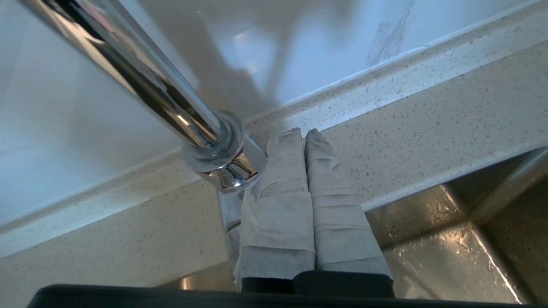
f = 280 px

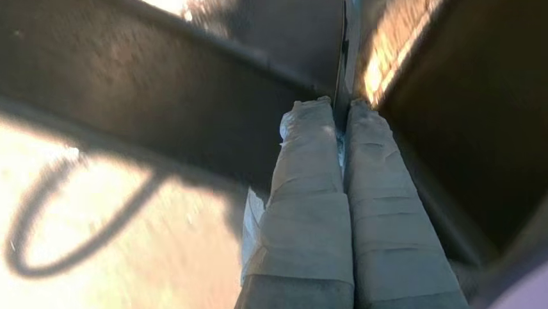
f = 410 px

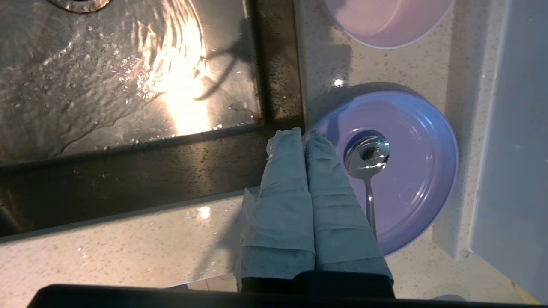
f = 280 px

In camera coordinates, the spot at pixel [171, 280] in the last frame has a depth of 32cm.
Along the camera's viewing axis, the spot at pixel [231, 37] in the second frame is 35cm out.
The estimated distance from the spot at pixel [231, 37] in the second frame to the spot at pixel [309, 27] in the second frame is 7cm.
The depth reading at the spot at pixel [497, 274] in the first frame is 37cm.
